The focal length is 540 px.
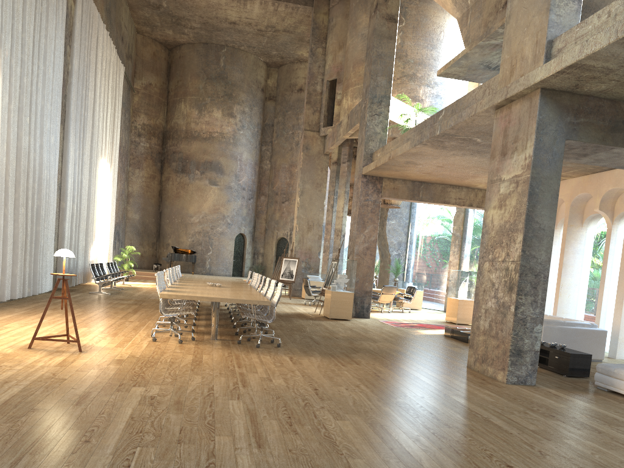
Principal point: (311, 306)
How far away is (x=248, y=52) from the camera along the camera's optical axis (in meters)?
26.7

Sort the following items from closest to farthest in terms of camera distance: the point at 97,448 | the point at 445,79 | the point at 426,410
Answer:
1. the point at 97,448
2. the point at 426,410
3. the point at 445,79

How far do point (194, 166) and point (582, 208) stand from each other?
19.1 meters

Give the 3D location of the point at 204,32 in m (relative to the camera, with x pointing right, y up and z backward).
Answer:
(-4.98, 12.68, -24.80)

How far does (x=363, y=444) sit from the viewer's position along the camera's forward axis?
419 centimetres

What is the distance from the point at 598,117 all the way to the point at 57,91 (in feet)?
40.2

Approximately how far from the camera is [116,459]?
137 inches

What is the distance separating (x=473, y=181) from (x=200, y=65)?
1776 centimetres

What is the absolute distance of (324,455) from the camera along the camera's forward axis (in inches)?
153

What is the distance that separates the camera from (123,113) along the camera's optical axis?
23437 millimetres

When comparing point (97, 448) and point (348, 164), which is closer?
point (97, 448)

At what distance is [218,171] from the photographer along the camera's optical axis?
2662 cm

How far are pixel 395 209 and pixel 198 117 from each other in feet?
38.0

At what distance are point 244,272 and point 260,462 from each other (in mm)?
25058

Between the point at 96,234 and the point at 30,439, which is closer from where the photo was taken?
the point at 30,439

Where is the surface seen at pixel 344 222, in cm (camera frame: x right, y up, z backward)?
(125, 325, -2061)

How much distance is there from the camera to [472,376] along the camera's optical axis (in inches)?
293

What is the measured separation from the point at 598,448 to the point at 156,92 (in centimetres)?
2707

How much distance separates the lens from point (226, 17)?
23.1 metres

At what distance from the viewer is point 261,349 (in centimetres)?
819

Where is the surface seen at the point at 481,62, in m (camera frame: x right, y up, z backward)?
(3.78, 5.45, -11.96)

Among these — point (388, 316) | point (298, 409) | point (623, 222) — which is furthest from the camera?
point (623, 222)

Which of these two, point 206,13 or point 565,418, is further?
point 206,13
